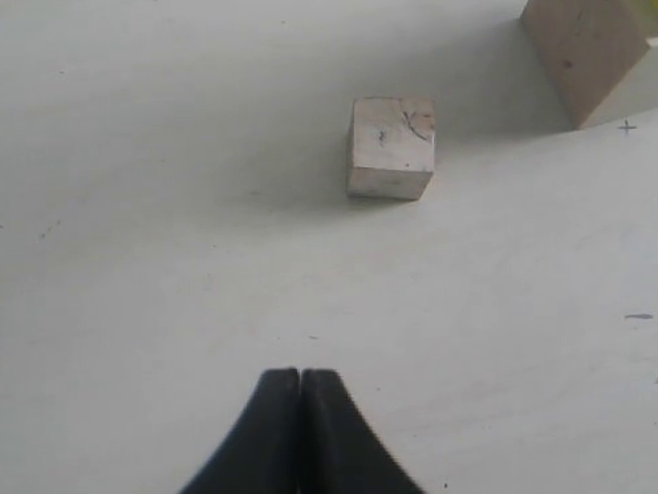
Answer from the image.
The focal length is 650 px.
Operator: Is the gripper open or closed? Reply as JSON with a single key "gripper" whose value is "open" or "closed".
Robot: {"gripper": "closed"}
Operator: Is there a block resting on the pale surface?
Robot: Yes, a block is resting on the pale surface.
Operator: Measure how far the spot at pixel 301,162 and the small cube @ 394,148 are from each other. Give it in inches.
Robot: 2.4 in
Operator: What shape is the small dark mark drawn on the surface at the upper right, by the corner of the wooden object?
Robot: A small plus sign
